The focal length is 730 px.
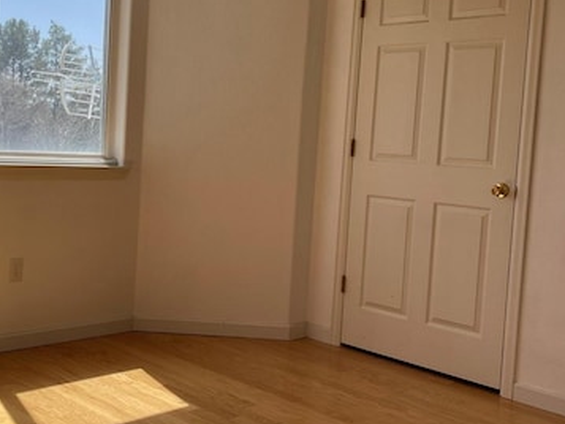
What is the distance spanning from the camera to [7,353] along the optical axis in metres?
3.42

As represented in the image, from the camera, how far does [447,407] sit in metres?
3.23

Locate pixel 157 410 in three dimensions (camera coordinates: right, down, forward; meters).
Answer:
(-0.49, 0.78, 2.87)

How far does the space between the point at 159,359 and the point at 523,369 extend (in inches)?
64.7

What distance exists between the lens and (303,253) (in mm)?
4052

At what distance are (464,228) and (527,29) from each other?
936mm

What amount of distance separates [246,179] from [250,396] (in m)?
1.25

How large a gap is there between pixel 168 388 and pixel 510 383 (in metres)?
1.51

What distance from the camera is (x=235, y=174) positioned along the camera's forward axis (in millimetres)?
3932

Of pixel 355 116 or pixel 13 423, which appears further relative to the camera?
pixel 355 116

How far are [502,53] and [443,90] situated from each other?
32 cm

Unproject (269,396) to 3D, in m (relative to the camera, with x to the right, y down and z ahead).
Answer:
(-0.06, 0.78, 3.15)

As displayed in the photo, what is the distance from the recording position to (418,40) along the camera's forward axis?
3.62 m

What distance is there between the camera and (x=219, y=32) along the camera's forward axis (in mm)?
3827

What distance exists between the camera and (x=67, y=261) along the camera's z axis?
3.63 m

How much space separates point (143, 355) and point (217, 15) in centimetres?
180

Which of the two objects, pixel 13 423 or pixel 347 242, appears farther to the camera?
pixel 347 242

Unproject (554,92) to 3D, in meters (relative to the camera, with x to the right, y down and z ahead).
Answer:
(1.15, -0.51, 3.24)

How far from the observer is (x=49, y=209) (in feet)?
11.5

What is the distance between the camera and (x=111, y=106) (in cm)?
381

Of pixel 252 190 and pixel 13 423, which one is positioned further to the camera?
pixel 252 190
